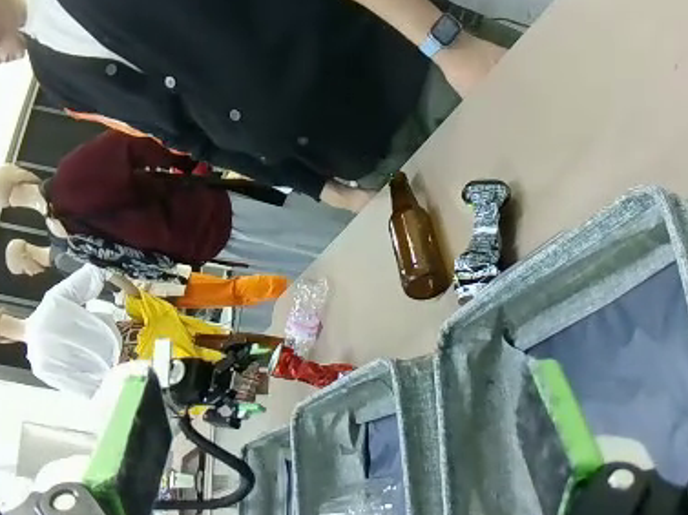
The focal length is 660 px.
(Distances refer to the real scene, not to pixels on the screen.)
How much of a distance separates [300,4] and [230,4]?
9.2cm

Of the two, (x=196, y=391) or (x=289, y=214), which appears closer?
(x=196, y=391)

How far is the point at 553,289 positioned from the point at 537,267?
0.038 meters

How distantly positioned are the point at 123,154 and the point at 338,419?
184.5cm

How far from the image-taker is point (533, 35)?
0.668m

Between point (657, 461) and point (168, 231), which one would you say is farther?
point (168, 231)

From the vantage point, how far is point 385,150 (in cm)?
100.4

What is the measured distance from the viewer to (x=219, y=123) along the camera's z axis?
0.906 metres

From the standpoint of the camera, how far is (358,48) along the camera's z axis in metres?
0.882

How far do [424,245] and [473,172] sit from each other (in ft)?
0.342

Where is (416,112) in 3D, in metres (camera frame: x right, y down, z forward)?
(0.110, -0.216, 0.972)

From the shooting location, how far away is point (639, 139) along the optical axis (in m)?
0.506

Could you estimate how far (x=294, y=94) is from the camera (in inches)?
34.55

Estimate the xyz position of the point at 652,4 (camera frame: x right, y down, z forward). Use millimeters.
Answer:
(268, -212, 500)

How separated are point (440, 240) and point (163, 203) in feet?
6.025

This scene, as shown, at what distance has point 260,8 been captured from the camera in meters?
0.807

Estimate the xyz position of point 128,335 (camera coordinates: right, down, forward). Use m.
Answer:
(-0.858, 0.319, 2.555)

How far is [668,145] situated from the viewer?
18.71 inches

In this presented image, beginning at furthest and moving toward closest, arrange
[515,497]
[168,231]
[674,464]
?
[168,231], [515,497], [674,464]

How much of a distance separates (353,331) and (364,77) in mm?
378

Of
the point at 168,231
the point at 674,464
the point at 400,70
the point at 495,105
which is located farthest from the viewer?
the point at 168,231

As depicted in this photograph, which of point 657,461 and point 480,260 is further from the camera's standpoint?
point 480,260

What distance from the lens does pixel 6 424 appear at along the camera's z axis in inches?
203.08
